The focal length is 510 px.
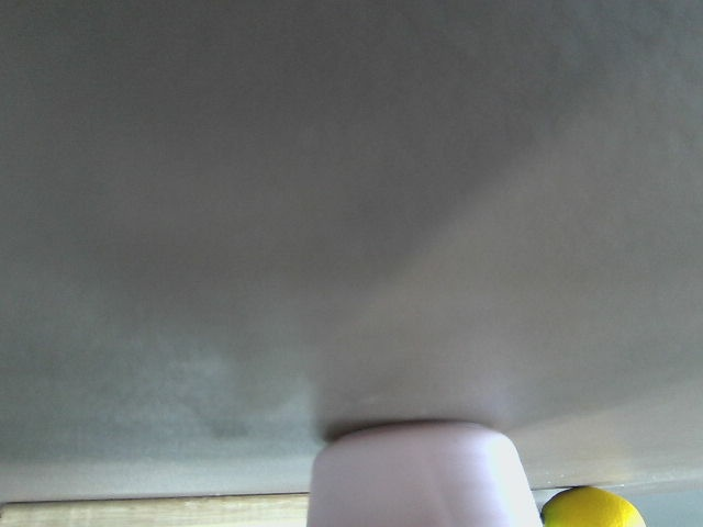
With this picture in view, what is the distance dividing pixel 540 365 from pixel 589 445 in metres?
0.13

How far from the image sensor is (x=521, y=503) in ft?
0.42

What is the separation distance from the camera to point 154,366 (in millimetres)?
76

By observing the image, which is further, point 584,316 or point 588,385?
point 588,385

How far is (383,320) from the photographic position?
65 mm

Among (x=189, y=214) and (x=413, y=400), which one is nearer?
(x=189, y=214)

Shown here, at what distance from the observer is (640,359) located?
0.09m

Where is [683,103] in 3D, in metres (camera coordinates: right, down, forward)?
(0.022, -0.010, 0.033)

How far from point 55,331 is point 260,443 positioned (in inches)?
3.75

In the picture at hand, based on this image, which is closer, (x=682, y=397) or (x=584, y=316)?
(x=584, y=316)

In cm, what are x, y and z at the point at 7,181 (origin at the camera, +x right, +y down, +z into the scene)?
(-2.5, -0.6, 3.6)

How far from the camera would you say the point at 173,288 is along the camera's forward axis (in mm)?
53

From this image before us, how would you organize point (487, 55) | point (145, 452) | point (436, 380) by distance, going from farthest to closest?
point (145, 452), point (436, 380), point (487, 55)

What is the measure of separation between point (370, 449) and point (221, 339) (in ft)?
0.24

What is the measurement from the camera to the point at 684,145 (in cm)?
3.7

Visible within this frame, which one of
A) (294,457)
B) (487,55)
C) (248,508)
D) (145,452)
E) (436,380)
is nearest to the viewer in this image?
(487,55)

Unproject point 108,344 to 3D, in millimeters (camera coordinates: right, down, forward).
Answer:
(-32, 11, 67)

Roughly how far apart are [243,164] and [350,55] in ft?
0.04

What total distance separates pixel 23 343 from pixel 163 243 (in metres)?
0.03

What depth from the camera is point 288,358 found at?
0.08m

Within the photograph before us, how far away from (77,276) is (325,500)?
0.328 ft

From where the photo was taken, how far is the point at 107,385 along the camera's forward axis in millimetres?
84

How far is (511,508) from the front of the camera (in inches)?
4.83
